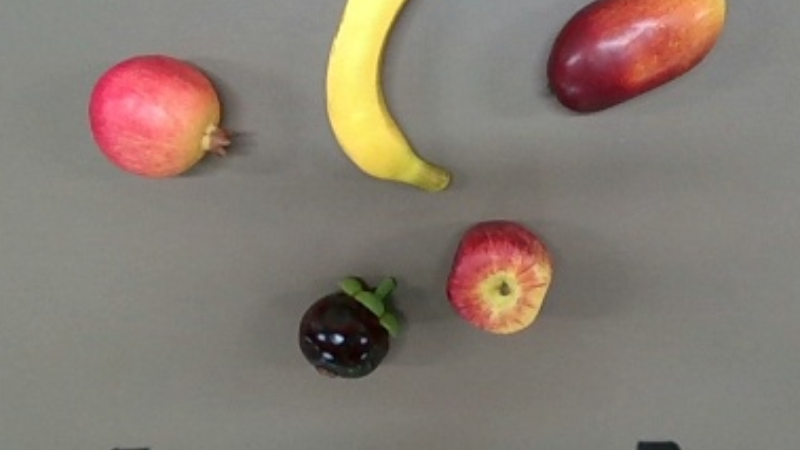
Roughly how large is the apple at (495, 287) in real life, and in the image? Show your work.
Actual span ≈ 7.0 cm
Opposite edges: (482, 329), (517, 225)
Apparent span = sqrt((517 - 482)^2 + (329 - 225)^2) = 110 px
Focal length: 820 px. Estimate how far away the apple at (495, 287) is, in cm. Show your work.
Distance from the camera = focal length * actual span / apparent span = 820 * 7.0 / 110 = 52.2 cm
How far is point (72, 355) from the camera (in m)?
0.598
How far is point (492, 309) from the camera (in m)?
0.513
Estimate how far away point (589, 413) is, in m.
0.598
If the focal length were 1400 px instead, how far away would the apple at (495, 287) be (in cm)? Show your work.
Distance from the camera = focal length * actual span / apparent span = 1400 * 7.0 / 110 = 89.1 cm
